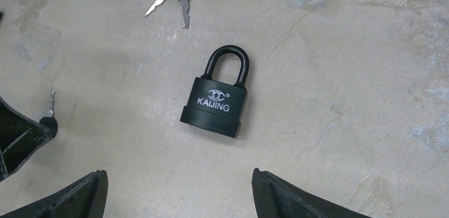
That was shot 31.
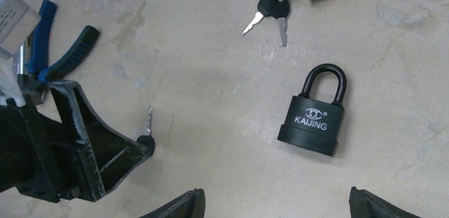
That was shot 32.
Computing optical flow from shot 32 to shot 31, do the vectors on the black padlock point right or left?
left
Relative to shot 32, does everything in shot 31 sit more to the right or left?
left
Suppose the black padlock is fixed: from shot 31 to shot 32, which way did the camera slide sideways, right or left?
left
